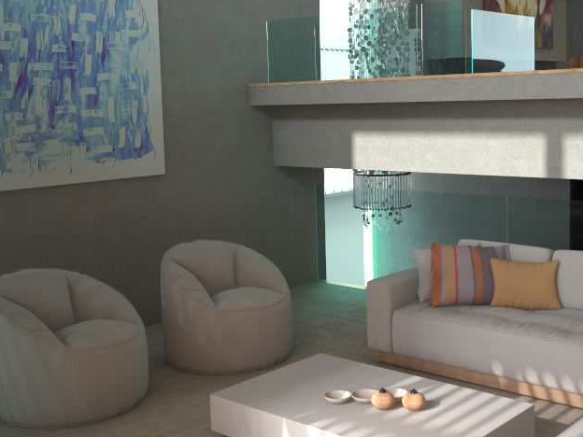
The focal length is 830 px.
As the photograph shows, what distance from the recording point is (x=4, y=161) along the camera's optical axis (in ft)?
19.1

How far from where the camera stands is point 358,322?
22.1 ft

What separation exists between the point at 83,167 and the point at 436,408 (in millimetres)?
3390

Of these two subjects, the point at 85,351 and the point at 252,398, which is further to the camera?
the point at 85,351

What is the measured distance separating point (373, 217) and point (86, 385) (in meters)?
3.65

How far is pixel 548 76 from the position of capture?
18.0ft

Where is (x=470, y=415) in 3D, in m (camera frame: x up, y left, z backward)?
(-0.96, -0.87, -4.05)

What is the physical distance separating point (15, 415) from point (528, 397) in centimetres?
298

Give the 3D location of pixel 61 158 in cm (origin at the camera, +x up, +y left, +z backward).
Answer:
(44, 169, -612)

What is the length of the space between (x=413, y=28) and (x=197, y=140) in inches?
81.2

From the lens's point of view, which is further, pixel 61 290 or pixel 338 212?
pixel 338 212

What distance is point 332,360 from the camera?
498 cm

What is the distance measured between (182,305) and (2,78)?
2007 millimetres

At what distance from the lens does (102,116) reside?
635 centimetres

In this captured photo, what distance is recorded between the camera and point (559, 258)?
5478 millimetres

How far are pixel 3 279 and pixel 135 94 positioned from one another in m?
2.04

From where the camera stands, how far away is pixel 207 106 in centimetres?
714

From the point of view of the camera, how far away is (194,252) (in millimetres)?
6006

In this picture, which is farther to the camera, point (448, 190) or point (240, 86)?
point (448, 190)

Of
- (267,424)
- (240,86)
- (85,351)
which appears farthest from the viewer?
(240,86)

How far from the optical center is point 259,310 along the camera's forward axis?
18.3ft

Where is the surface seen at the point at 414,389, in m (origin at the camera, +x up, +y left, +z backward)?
(-0.85, -0.61, -4.15)

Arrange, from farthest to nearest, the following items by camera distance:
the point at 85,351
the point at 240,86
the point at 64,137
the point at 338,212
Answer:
the point at 338,212, the point at 240,86, the point at 64,137, the point at 85,351
